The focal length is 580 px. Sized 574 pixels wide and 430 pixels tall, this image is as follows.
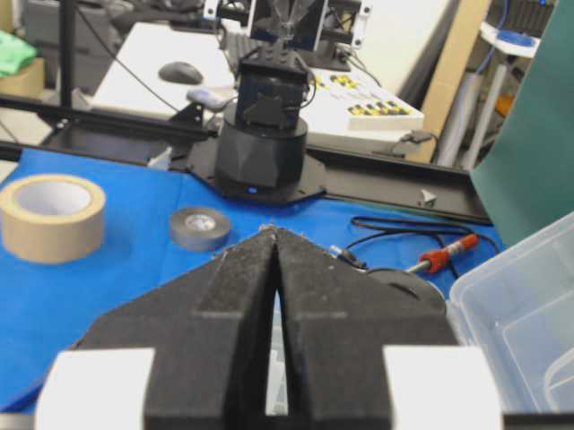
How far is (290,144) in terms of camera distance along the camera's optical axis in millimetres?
725

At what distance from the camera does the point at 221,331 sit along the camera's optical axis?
89 mm

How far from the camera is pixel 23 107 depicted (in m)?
0.932

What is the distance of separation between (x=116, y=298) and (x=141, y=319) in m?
0.488

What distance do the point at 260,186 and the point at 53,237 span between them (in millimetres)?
266

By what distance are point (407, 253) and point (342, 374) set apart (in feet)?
2.020

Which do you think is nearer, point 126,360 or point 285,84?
point 126,360

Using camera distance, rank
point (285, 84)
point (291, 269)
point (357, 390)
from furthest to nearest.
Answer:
point (285, 84)
point (291, 269)
point (357, 390)

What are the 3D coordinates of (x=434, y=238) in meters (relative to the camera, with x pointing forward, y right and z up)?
(0.712, 0.185, -0.019)

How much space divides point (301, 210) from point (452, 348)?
66.3 cm

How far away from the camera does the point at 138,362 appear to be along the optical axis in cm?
7.9

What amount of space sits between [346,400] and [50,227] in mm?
549

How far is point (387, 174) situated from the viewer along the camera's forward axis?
868 millimetres

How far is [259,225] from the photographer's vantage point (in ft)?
2.300

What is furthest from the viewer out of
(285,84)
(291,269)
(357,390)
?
(285,84)

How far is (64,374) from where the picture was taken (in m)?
0.078

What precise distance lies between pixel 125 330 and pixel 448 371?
0.153ft

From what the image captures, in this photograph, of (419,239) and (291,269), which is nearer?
(291,269)

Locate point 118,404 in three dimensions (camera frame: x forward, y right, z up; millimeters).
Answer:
(77, -22, -24)

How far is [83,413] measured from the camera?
77 millimetres

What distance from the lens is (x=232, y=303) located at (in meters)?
0.100

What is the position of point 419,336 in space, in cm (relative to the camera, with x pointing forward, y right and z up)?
(8.3, 1.9, -1.6)

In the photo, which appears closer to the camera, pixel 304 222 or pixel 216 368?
pixel 216 368
